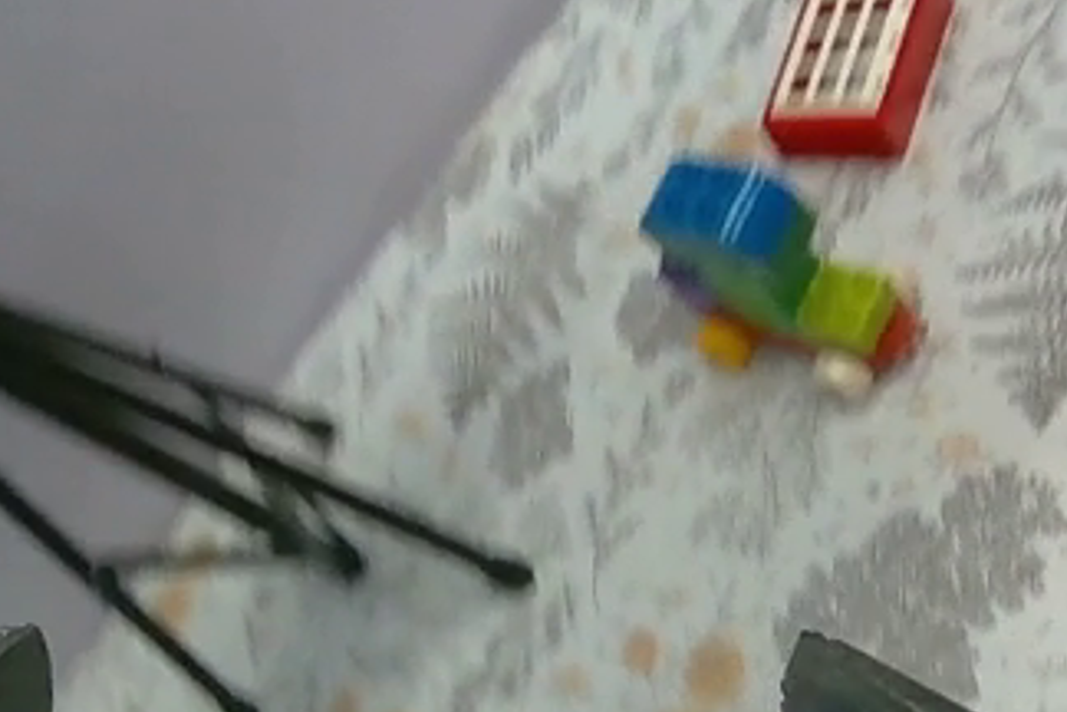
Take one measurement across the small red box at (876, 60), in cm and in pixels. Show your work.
Physical size: about 6.9 cm
Edge pixels: (794, 33), (929, 78)
Size in pixels = sqrt((929 - 794)^2 + (78 - 33)^2) = 142 px
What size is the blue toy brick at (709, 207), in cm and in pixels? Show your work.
Physical size: about 6.0 cm
Edge pixels: (653, 198), (799, 222)
Size in pixels = sqrt((799 - 653)^2 + (222 - 198)^2) = 148 px
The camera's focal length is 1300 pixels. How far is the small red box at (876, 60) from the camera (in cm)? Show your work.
Distance = focal length * physical size / size in pixels = 1300 * 6.9 / 142 = 63.2 cm
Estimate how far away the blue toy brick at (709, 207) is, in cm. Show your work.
Distance = focal length * physical size / size in pixels = 1300 * 6.0 / 148 = 52.7 cm
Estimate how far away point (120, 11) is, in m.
0.66
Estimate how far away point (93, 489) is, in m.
0.78
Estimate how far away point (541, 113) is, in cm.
77.1
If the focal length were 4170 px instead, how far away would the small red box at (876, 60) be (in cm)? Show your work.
Distance = focal length * physical size / size in pixels = 4170 * 6.9 / 142 = 202.6 cm
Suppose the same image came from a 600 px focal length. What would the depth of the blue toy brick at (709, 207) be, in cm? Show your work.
Distance = focal length * physical size / size in pixels = 600 * 6.0 / 148 = 24.3 cm
